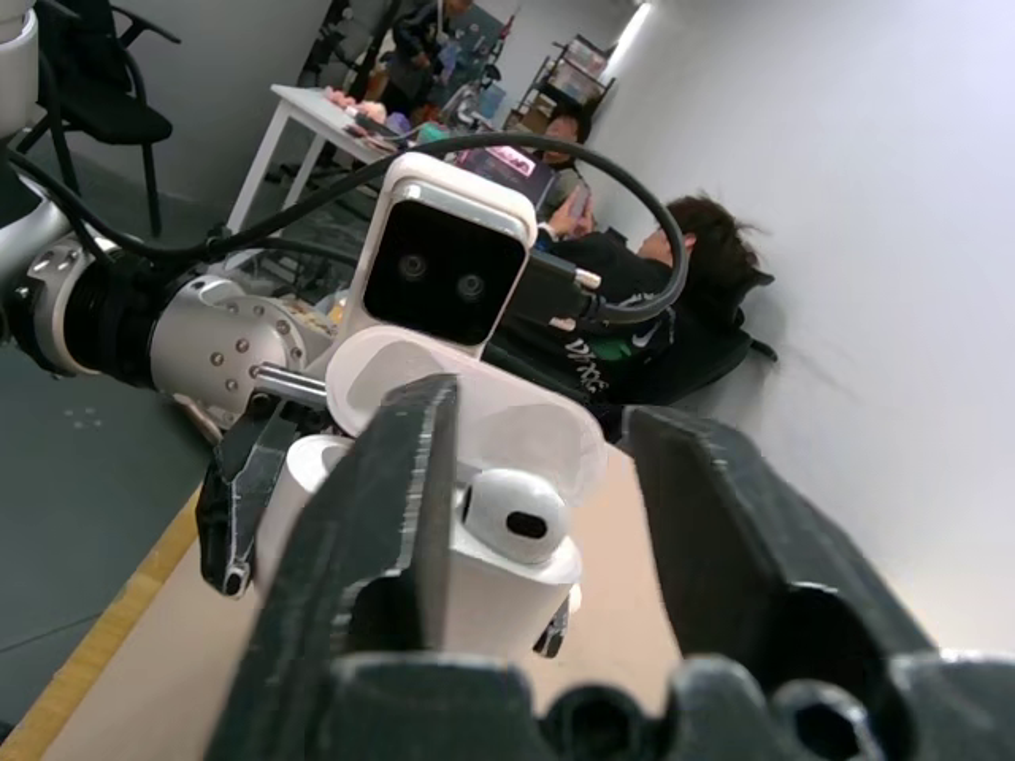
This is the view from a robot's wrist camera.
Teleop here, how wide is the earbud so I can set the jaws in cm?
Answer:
I'd say 1.7 cm.
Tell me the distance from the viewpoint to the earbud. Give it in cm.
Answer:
10.3 cm from the camera.
